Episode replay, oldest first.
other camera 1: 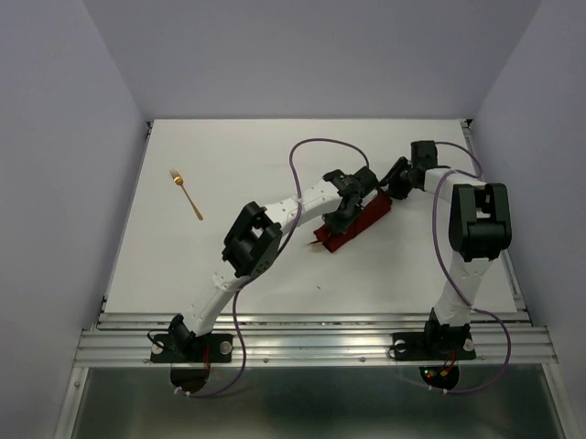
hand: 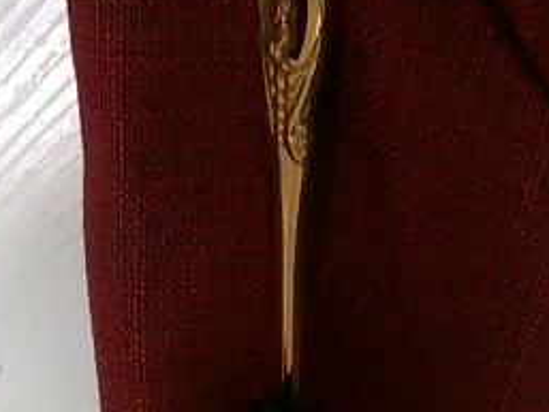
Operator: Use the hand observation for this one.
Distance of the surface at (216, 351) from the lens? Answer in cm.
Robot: Around 14.2 cm
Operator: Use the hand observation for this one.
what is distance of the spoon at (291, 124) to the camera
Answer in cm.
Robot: Around 13.1 cm
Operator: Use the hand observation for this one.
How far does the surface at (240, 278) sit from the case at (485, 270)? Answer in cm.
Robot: Around 4.0 cm
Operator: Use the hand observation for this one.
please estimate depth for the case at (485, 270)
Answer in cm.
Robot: Around 13.2 cm
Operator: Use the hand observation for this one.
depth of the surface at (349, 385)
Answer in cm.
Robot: Around 14.6 cm
